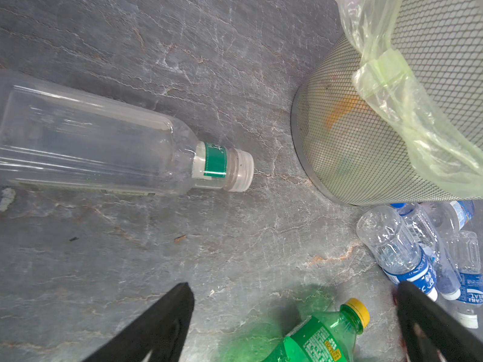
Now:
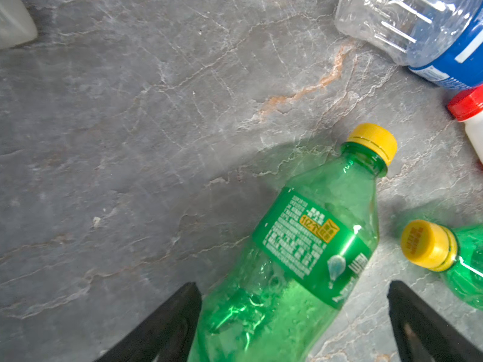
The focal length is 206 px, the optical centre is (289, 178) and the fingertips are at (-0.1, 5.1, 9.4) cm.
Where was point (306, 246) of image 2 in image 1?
[325, 358]
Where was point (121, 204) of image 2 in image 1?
[227, 287]
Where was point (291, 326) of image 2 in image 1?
out of view
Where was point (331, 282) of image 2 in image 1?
out of view
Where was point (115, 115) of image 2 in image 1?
[248, 235]
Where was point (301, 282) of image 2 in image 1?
out of view
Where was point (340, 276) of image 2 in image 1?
out of view
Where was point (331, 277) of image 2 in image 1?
out of view
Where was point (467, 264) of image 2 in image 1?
out of view
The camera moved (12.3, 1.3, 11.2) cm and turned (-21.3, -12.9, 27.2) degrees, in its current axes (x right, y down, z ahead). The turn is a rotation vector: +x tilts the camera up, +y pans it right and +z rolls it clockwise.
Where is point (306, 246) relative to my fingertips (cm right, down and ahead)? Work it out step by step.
Same point in image 1: (325, 358)
Lens distortion: small
With the camera's turn undone = (325, 358) rotated by (21.3, 12.9, -27.2) degrees = (418, 225)
Disparity in x = 418 - 306 = 112 px
Pixels from centre = 418 - 289 = 129 px
Depth = (focal length × move right - pixels from centre × move ahead) / disparity = (206 × 12.3 - 129 × 11.2) / 112 = (2533.8 - 1444.8) / 112 = 1089 / 112 = 9.7 cm
Right of the camera ≈ 0.8 cm
Down from the camera ≈ 3.0 cm
From the fingertips = (right, down, depth) - fingertips = (0.8, 3.0, 9.7) - (-0.1, 5.1, 9.4) = (0.9, -2.1, 0.3) cm
Between the fingers? maybe
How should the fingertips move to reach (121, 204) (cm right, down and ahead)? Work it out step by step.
Same point in image 1: (227, 287)
Lens distortion: small
With the camera's turn undone = (227, 287) rotated by (21.3, 12.9, -27.2) degrees = (310, 206)
Disparity in x = 310 - 121 = 189 px
Pixels from centre = 310 - 289 = 21 px
Depth = (focal length × move right - pixels from centre × move ahead) / disparity = (206 × 12.3 - 21 × 11.2) / 189 = (2533.8 - 235.2) / 189 = 2298.6 / 189 = 12.2 cm
Right of the camera ≈ -10.1 cm
Down from the camera ≈ 1.4 cm
From the fingertips = (right, down, depth) - fingertips = (-10.1, 1.4, 12.2) - (-0.1, 5.1, 9.4) = (-10.0, -3.7, 2.8) cm
Between the fingers? no
